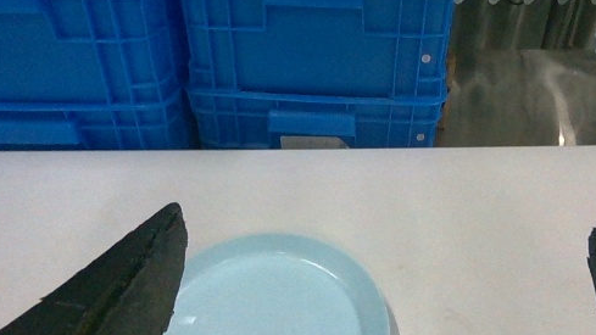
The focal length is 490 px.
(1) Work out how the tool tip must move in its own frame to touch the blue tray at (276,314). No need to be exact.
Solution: To get to the blue tray at (276,314): 63 mm to the left, 248 mm down and 167 mm forward.
